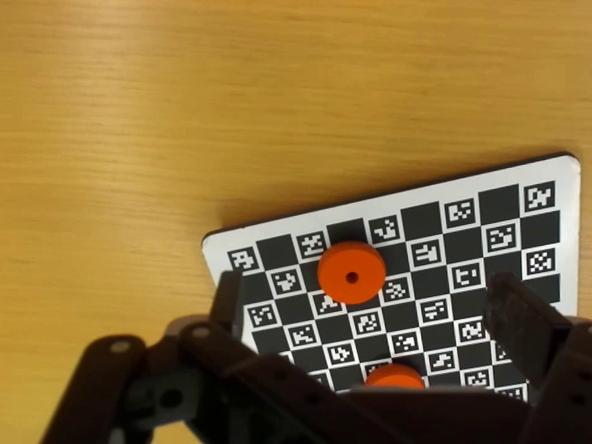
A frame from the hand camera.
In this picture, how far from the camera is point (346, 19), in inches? It's 8.2 inches away.
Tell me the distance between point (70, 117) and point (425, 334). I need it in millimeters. It comes to 237 millimeters.
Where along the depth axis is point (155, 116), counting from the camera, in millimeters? Maybe 234 millimeters.
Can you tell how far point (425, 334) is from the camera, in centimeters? I'd estimate 27.7 centimeters.
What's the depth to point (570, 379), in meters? It's 0.092 meters away.
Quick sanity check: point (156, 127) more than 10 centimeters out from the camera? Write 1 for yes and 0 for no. 1
